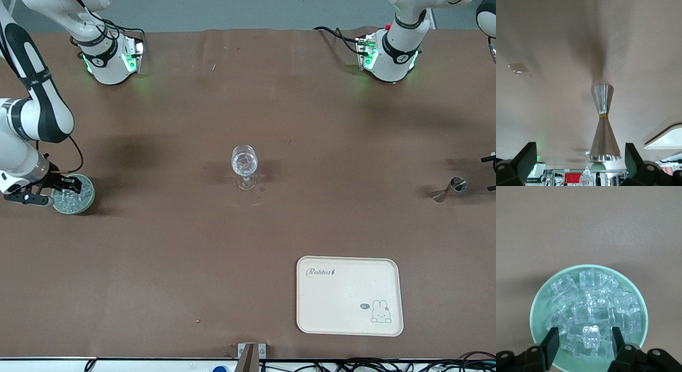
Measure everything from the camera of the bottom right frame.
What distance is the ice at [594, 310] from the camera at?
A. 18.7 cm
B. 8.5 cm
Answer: A. 18.7 cm
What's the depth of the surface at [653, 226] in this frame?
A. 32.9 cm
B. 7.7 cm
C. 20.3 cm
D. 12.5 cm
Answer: C. 20.3 cm
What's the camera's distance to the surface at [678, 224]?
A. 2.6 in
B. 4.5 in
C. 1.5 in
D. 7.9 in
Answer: D. 7.9 in
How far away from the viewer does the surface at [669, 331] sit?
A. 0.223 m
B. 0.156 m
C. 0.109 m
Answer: A. 0.223 m
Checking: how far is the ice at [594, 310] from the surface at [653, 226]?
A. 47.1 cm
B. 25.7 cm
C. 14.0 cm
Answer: C. 14.0 cm
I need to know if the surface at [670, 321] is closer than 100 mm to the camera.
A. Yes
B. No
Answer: B. No
